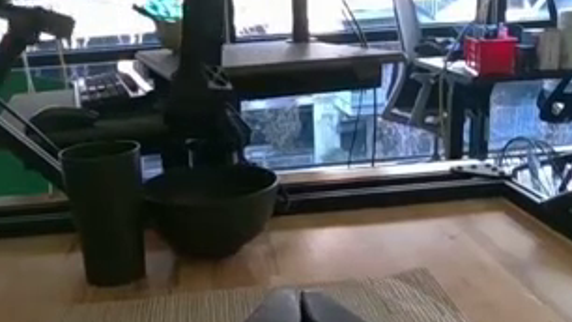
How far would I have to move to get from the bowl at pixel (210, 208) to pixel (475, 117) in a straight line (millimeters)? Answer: 2609 mm
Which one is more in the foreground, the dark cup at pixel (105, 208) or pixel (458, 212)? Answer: the dark cup at pixel (105, 208)
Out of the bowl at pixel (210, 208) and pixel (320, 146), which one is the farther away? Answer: pixel (320, 146)
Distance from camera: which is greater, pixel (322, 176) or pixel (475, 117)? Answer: pixel (475, 117)
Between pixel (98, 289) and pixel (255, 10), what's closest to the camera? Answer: pixel (98, 289)
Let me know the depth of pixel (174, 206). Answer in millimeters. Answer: 606 mm
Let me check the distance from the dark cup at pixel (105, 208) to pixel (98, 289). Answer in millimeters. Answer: 79 mm
